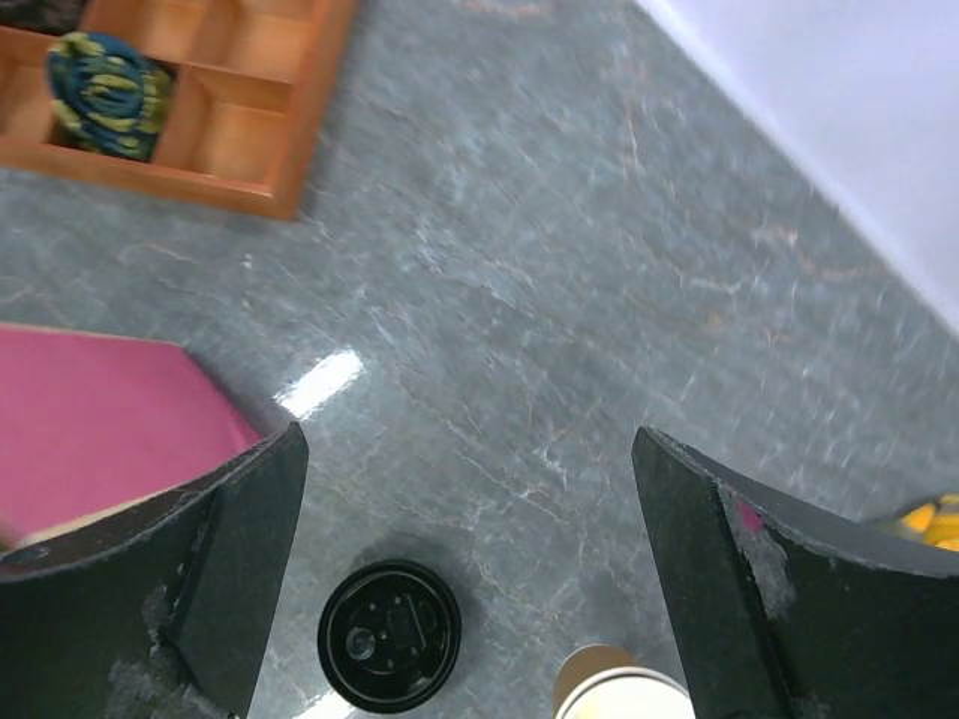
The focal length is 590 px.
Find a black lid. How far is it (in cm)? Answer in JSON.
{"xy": [391, 625], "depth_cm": 38.6}
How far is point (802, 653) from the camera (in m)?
0.074
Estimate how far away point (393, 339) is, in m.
0.442
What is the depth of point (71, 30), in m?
0.444
